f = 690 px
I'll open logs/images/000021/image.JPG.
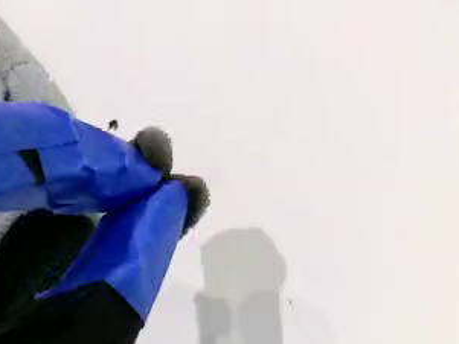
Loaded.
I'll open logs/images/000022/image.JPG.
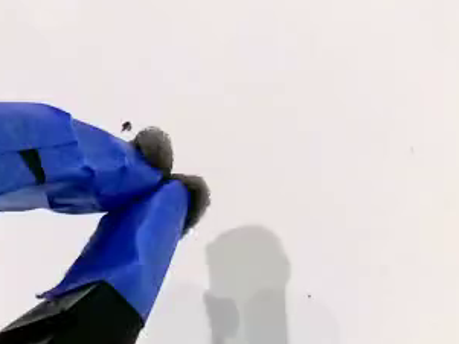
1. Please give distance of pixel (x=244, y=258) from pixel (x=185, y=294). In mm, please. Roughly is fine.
A string stretched from pixel (x=244, y=258) to pixel (x=185, y=294) would measure 18 millimetres.
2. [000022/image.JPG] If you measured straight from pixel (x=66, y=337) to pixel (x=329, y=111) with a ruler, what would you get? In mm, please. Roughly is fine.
Pixel (x=329, y=111) lies at a distance from pixel (x=66, y=337) of about 85 millimetres.
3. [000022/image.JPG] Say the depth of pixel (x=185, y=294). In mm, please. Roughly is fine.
Measured from the camera, pixel (x=185, y=294) is 165 millimetres away.
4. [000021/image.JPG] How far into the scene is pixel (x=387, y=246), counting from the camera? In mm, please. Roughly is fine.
From the look of it, pixel (x=387, y=246) is 141 millimetres from the camera.
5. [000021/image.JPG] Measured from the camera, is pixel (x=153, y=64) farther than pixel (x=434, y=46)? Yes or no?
yes
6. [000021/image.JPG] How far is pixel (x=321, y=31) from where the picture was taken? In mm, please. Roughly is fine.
Looking through the camera, pixel (x=321, y=31) is about 165 millimetres away.
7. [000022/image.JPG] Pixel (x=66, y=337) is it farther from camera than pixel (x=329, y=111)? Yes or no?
no
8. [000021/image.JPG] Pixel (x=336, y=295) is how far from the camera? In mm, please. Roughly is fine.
Pixel (x=336, y=295) has a depth from the camera of 144 millimetres.
